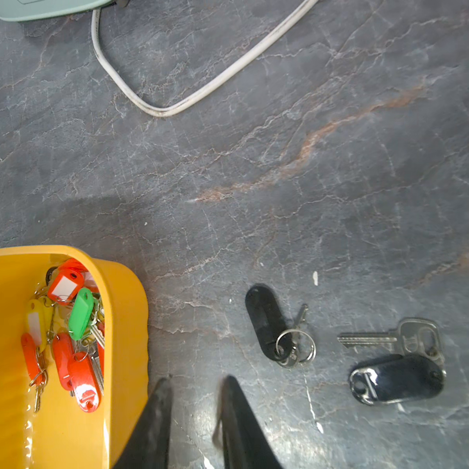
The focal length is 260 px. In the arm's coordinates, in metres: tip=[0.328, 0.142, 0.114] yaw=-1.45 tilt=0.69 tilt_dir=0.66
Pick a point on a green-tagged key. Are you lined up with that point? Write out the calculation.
Green-tagged key: at (85, 300)
Where the gripper would land if it went straight down: (254, 325)
Offset right in the picture ≈ -0.145 m
Offset up in the picture ≈ 0.012 m
Picture right, in the arm's axes = (cos(yaw), sin(yaw)) = (cos(-1.45), sin(-1.45)) = (0.121, -0.993)
Picture up, in the arm's axes = (-sin(yaw), cos(yaw)) = (0.993, 0.121)
Move = offset right * picture right + offset up * picture up = -0.145 * (0.121, -0.993) + 0.012 * (0.993, 0.121) = (-0.006, 0.145) m
Target = tip + move = (0.328, 0.142) + (-0.006, 0.145) = (0.322, 0.287) m
Length of the move = sqrt((-0.006)^2 + 0.145^2) = 0.145 m
Lined up (within 0.02 m)? 0.145 >= 0.02, so no
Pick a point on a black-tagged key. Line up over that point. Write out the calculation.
Black-tagged key: at (395, 378)
Where the gripper would land if it went straight down: (254, 325)
Offset right in the picture ≈ 0.084 m
Offset up in the picture ≈ -0.021 m
Picture right, in the arm's axes = (cos(yaw), sin(yaw)) = (cos(-1.45), sin(-1.45)) = (0.121, -0.993)
Picture up, in the arm's axes = (-sin(yaw), cos(yaw)) = (0.993, 0.121)
Move = offset right * picture right + offset up * picture up = 0.084 * (0.121, -0.993) + (-0.021) * (0.993, 0.121) = (-0.011, -0.086) m
Target = tip + move = (0.328, 0.142) + (-0.011, -0.086) = (0.317, 0.056) m
Length of the move = sqrt((-0.011)^2 + (-0.086)^2) = 0.087 m
Lined up before moving (within 0.02 m)? 0.087 >= 0.02, so no
